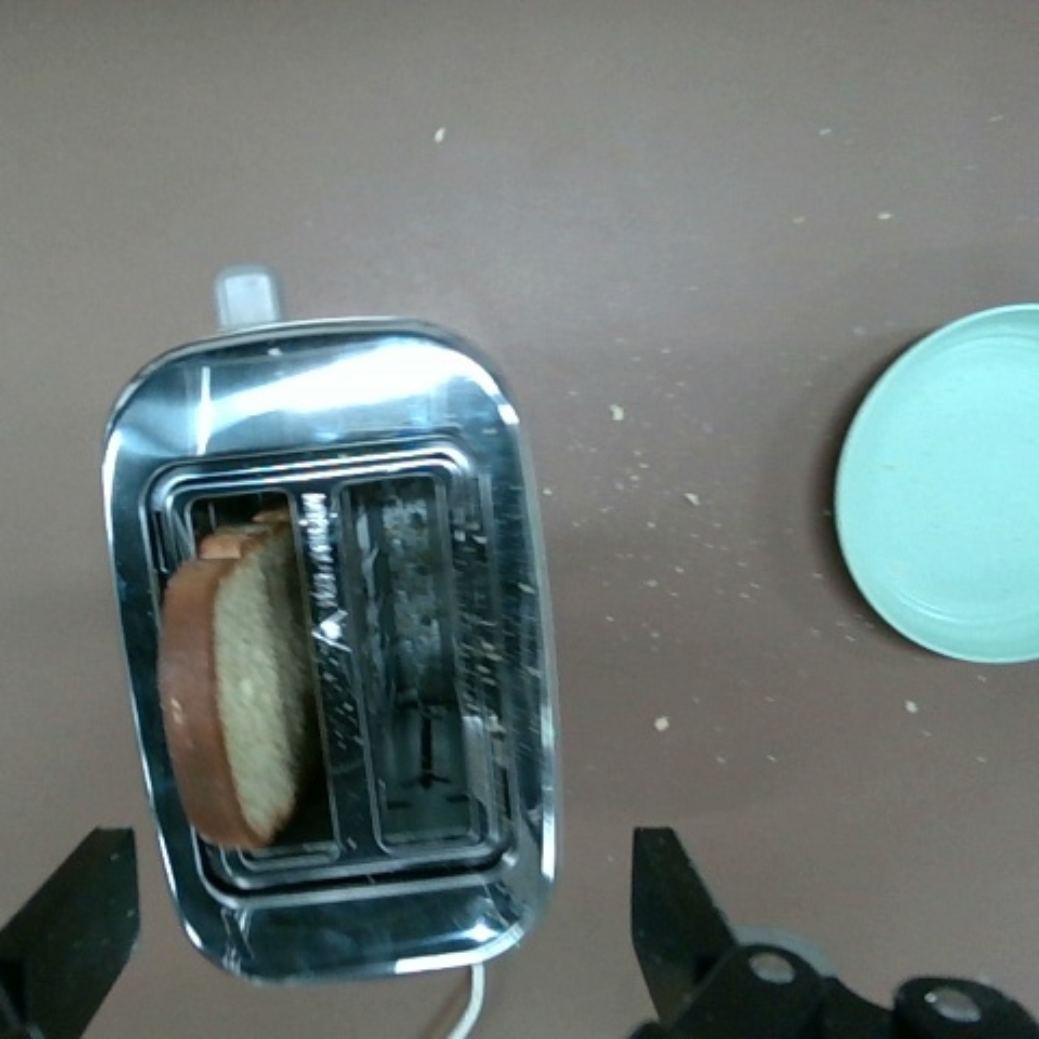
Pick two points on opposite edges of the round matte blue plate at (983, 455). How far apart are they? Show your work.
True span ≈ 19.4 cm
Edge pixels: (980, 314), (980, 659)
Span in the image = 659 - 314 = 345 px
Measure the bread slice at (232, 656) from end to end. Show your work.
True span ≈ 10.9 cm
Edge pixels: (218, 529), (254, 848)
Span in the image = √((254 - 218)² + (848 - 529)²) = 321 px
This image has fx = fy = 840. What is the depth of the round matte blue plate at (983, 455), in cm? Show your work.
Depth = focal length × true span / span in the image = 840 × 19.4 / 345 = 47.2 cm
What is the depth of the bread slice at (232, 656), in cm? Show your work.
Depth = focal length × true span / span in the image = 840 × 10.9 / 321 = 28.5 cm
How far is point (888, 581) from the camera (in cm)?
48.1
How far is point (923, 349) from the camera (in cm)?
44.8
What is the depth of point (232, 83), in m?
0.441
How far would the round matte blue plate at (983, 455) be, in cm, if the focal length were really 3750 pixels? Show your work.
Depth = focal length × true span / span in the image = 3750 × 19.4 / 345 = 210.9 cm
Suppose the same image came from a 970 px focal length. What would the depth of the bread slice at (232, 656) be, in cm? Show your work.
Depth = focal length × true span / span in the image = 970 × 10.9 / 321 = 32.9 cm
